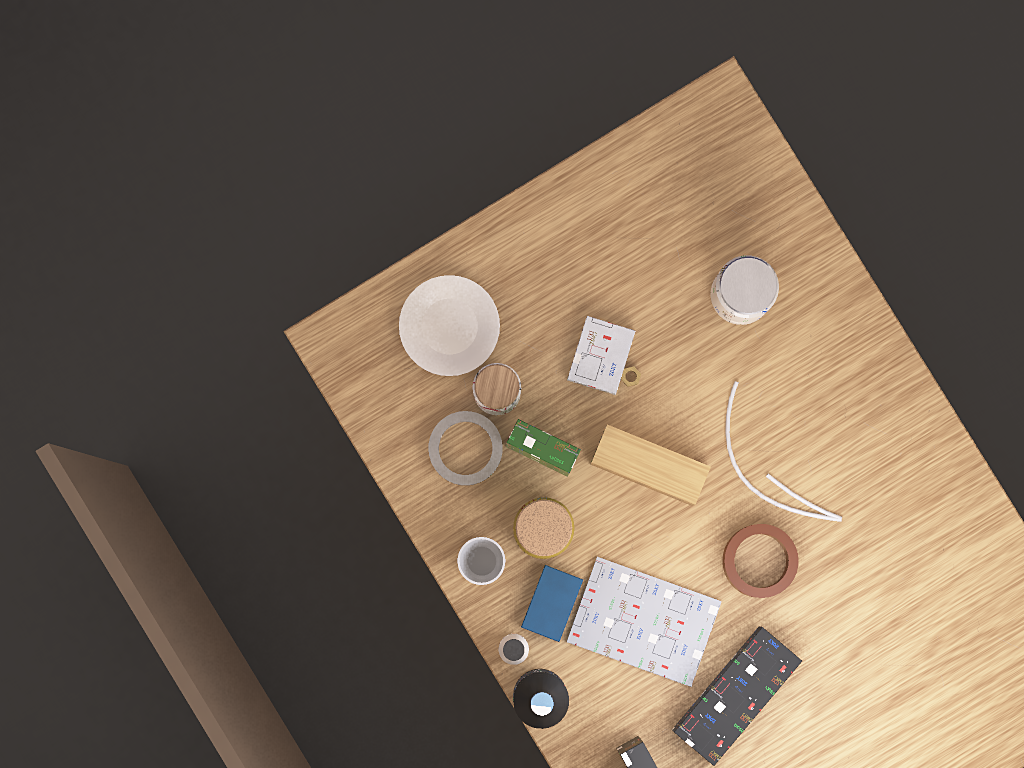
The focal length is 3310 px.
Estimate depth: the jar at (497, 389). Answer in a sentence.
The depth of the jar at (497, 389) is 4.56m.

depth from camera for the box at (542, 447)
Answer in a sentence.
The distance between the lens and the box at (542, 447) is 4.52m.

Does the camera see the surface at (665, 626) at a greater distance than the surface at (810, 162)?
no

